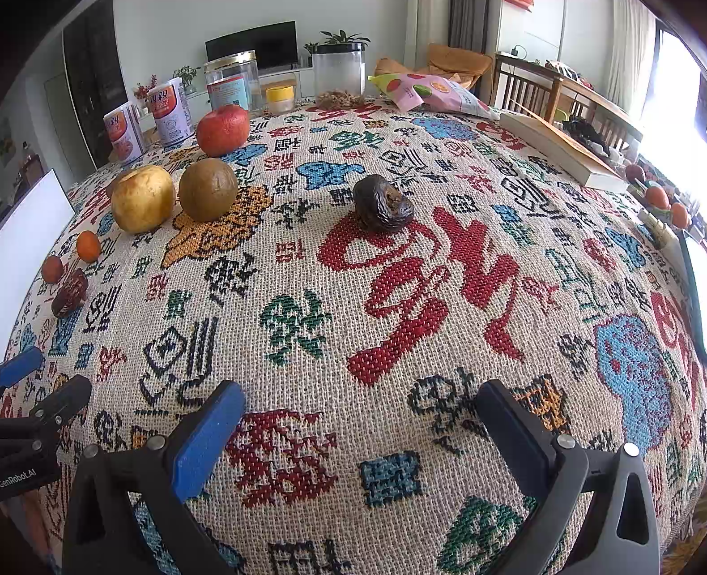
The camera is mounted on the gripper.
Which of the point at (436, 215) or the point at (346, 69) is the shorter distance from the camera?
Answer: The point at (436, 215) is in front.
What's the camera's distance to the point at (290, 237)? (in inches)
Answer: Approximately 6.6 in.
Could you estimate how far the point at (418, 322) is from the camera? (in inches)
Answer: The camera is 5.0 in from the point at (418, 322).
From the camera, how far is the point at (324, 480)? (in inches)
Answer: About 3.3 in from the camera.
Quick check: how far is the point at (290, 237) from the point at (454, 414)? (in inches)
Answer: 5.3 in
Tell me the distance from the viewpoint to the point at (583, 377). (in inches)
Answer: The point at (583, 377) sits about 3.9 in away.
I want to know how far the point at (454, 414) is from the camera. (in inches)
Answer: Depth: 3.9 in.
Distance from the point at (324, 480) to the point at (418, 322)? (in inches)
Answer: Estimated: 3.2 in.
